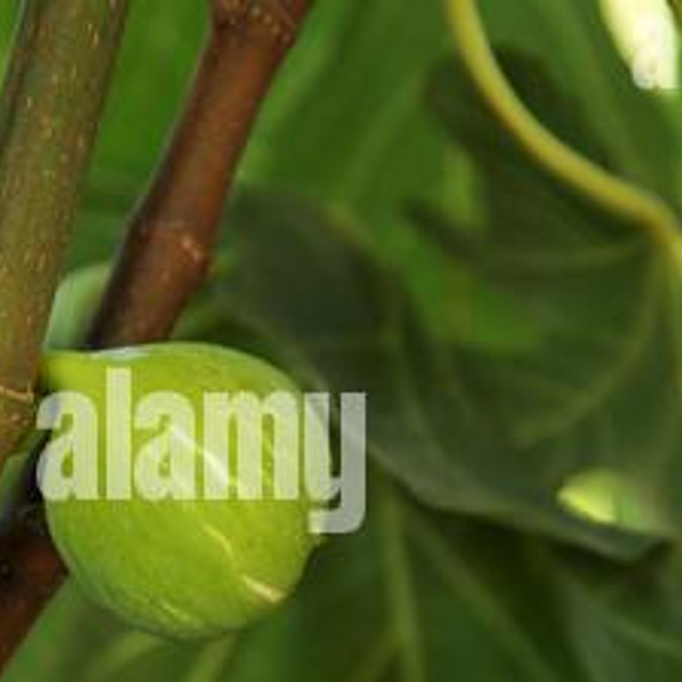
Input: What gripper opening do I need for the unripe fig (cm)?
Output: around 3.9 cm
